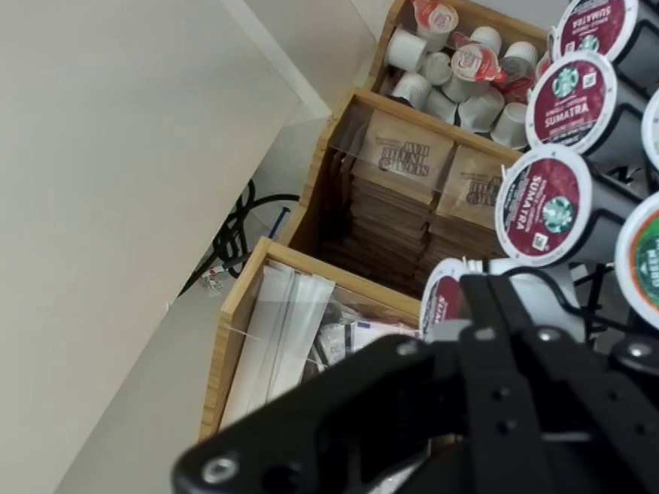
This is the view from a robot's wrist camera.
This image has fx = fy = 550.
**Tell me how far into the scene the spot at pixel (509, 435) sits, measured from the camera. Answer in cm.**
Looking through the camera, the spot at pixel (509, 435) is about 8.4 cm away.

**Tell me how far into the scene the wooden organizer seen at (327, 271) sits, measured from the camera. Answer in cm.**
Looking through the camera, the wooden organizer seen at (327, 271) is about 33.7 cm away.

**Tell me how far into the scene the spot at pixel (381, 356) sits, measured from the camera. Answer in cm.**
Looking through the camera, the spot at pixel (381, 356) is about 11.6 cm away.

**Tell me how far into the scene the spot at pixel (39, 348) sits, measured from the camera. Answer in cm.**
Looking through the camera, the spot at pixel (39, 348) is about 34.3 cm away.

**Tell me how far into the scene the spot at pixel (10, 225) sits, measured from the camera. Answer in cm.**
Looking through the camera, the spot at pixel (10, 225) is about 33.4 cm away.

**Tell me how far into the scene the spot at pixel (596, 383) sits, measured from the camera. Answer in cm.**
Looking through the camera, the spot at pixel (596, 383) is about 9.7 cm away.

